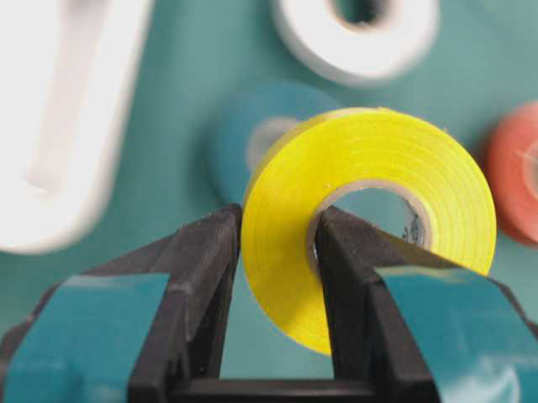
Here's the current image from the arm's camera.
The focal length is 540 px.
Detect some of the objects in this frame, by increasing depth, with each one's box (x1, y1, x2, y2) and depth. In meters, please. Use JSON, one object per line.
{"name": "white plastic tray", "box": [0, 0, 152, 254], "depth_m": 0.247}
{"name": "blue tape roll", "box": [208, 81, 342, 203], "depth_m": 0.249}
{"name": "white tape roll", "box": [274, 0, 439, 86], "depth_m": 0.255}
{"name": "red tape roll", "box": [486, 102, 538, 247], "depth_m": 0.268}

